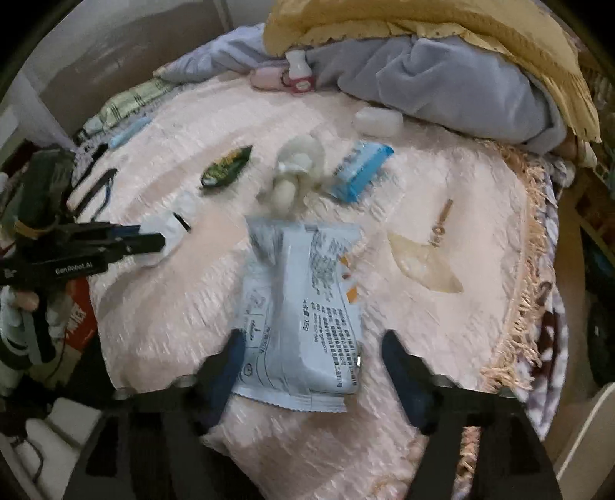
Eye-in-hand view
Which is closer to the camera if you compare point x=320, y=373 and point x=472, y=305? point x=320, y=373
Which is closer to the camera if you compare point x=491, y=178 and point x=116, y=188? point x=491, y=178
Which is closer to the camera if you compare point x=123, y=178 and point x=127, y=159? point x=123, y=178
